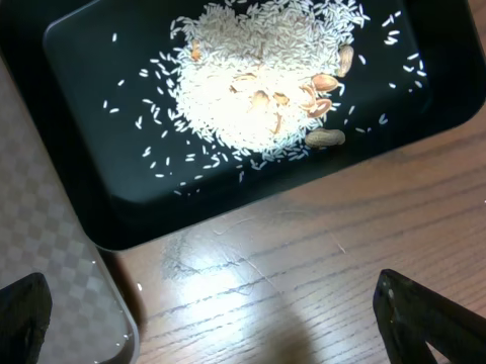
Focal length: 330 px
In the plane perpendicular to the gripper's axis, the tool must move to align with the black tray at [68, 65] by eleven centimetres to the left and five centimetres up.
Only counting the approach direction, the black tray is forward of the fingertip plane by nineteen centimetres.
